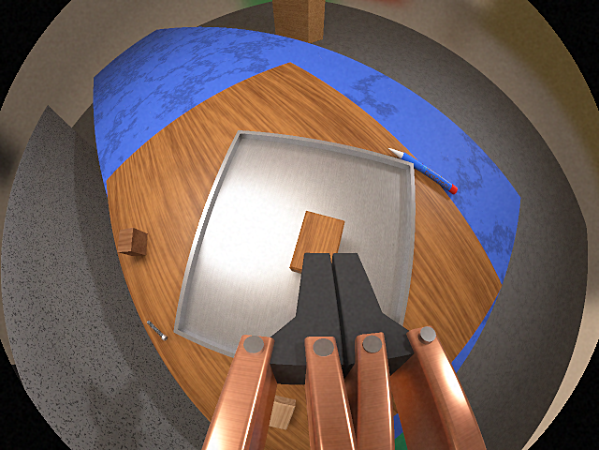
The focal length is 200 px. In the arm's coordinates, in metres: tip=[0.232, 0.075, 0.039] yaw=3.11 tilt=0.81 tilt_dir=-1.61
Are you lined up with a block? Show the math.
Block: at (316, 238)
Where the gripper would land if it went straight down: (313, 278)
Error right in the image ≈ 0.000 m
Error up in the image ≈ 0.028 m
Image right, in the arm's axes = (cos(yaw), sin(yaw)) = (cos(3.11), sin(3.11)) = (-1.000, 0.032)
Image up, in the arm's axes = (-sin(yaw), cos(yaw)) = (-0.032, -1.000)
Move = error right × image right + error up × image up = 0.000 × (-1.000, 0.032) + 0.028 × (-0.032, -1.000) = (-0.001, -0.028) m
New position = tip + move = (0.232, 0.075) + (-0.001, -0.028) = (0.231, 0.047) m
Distance to move = √((-0.001)² + (-0.028)²) = 0.028 m
Lined up (within 0.02 m)? 0.028 ≥ 0.02, so no
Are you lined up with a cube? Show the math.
Cube: at (132, 242)
Where the gripper would land if it went straight down: (313, 278)
Error right in the image ≈ -0.202 m
Error up in the image ≈ 0.023 m
Image right, in the arm's axes = (cos(yaw), sin(yaw)) = (cos(3.11), sin(3.11)) = (-1.000, 0.032)
Image up, in the arm's axes = (-sin(yaw), cos(yaw)) = (-0.032, -1.000)
Move = error right × image right + error up × image up = -0.202 × (-1.000, 0.032) + 0.023 × (-0.032, -1.000) = (0.201, -0.029) m
New position = tip + move = (0.232, 0.075) + (0.201, -0.029) = (0.433, 0.046) m
Distance to move = √(0.201² + (-0.029)²) = 0.203 m
Lined up (within 0.02 m)? 0.203 ≥ 0.02, so no
